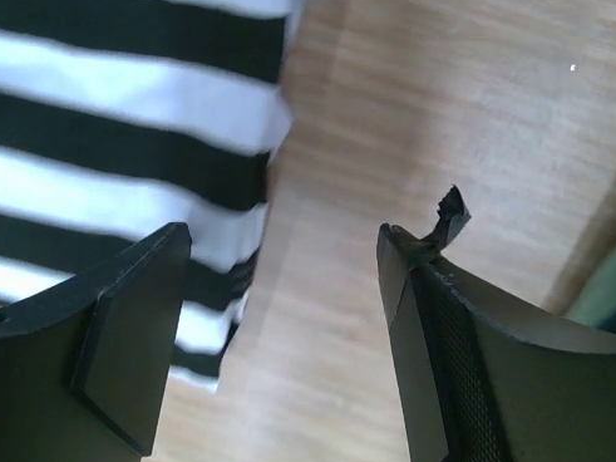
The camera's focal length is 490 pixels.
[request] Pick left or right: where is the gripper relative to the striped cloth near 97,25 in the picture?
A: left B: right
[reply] B
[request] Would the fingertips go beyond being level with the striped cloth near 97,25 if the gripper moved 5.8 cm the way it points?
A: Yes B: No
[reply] A
